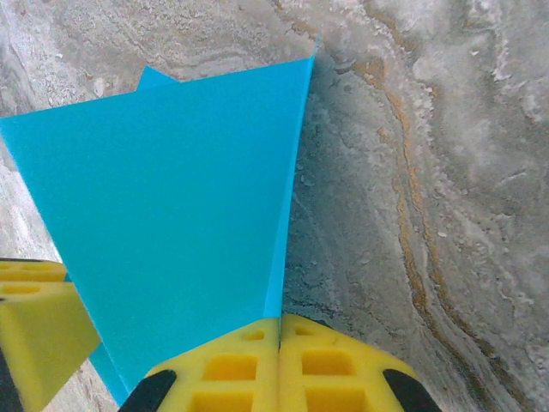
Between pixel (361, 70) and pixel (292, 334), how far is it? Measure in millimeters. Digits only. 74
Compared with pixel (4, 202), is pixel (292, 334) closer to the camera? yes
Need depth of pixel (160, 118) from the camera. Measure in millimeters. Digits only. 109
